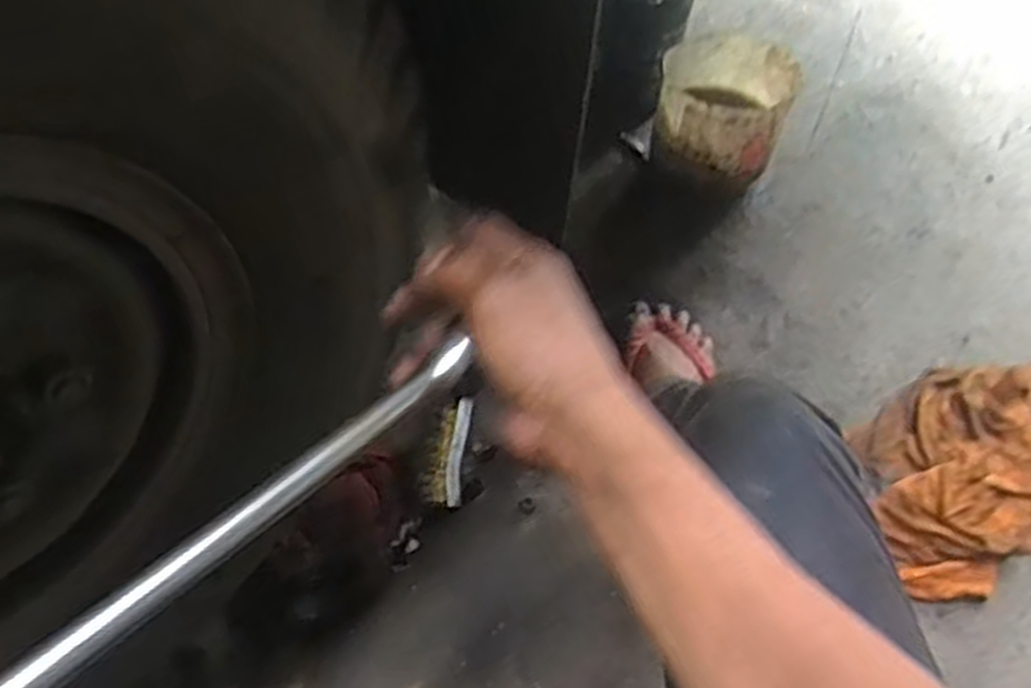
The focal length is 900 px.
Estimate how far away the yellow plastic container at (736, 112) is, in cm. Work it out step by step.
Endpoints: (726, 31), (727, 192)
Physical span ≈ 20.3 cm
Span in pixels = sqrt((727 - 726)^2 + (192 - 31)^2) = 161 px
Distance = focal length * physical span / span in pixels = 900 * 20.3 / 161 = 113.5 cm
